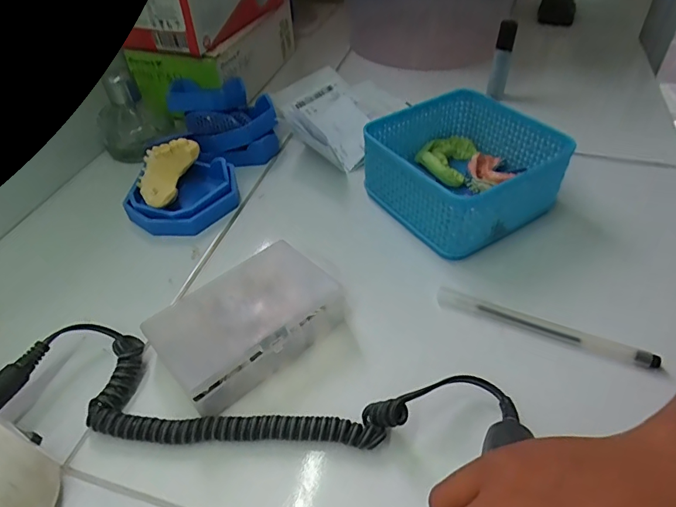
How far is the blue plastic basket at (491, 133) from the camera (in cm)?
39.7
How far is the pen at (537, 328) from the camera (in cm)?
31.5
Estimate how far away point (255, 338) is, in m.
0.293
